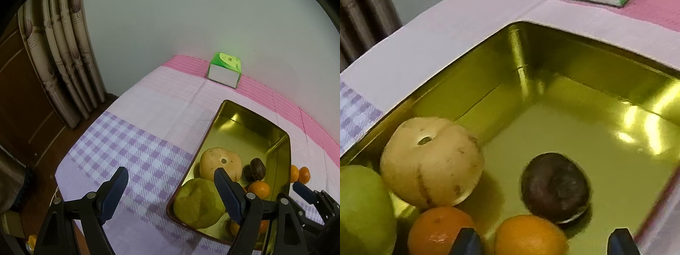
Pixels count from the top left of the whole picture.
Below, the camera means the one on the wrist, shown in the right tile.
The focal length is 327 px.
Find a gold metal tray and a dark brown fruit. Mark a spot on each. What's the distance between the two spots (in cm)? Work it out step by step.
Gold metal tray: at (651, 96), depth ≈ 22.3 cm
Dark brown fruit: at (556, 189), depth ≈ 17.8 cm
Gap in the image plane ≈ 9.3 cm
Depth gap = 22.3 − 17.8 = 4.5 cm
Distance = √(gap in the image plane² + depth gap²) = √(9.3² + 4.5²) = 10.3 cm
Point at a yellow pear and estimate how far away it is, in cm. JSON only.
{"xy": [434, 159], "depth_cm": 17.5}
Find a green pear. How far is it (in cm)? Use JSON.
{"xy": [350, 218], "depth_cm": 14.9}
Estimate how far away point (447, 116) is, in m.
0.248
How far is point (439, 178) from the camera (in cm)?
17.5
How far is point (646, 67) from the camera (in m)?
0.207
